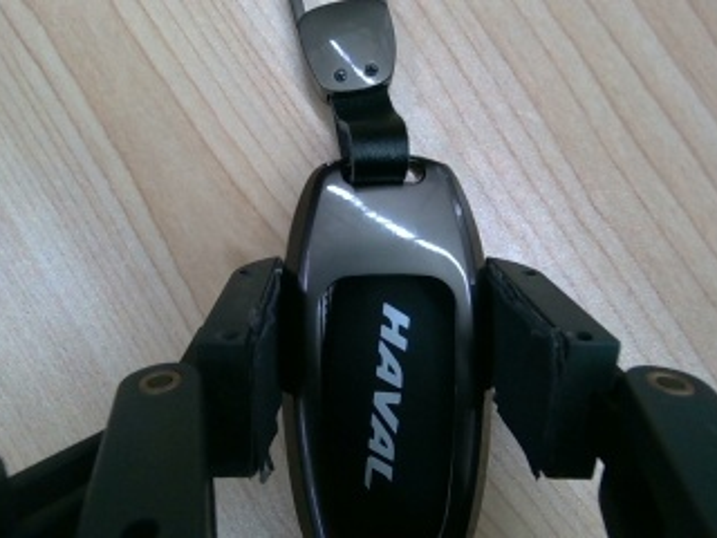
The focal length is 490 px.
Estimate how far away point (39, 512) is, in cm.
5.9
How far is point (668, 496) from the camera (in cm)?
5.2
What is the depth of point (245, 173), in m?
0.112
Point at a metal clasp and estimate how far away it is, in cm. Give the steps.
Location: (343, 28)
Opposite edges: (302, 49), (393, 34)
Span in pixels = √((393 − 302)² + (49 − 34)²) = 92 px
Real span ≈ 2.0 cm
Distance = focal length × real span / span in pixels = 490 × 2.0 / 92 = 10.7 cm
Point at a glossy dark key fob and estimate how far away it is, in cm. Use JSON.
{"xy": [384, 375], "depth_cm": 8.4}
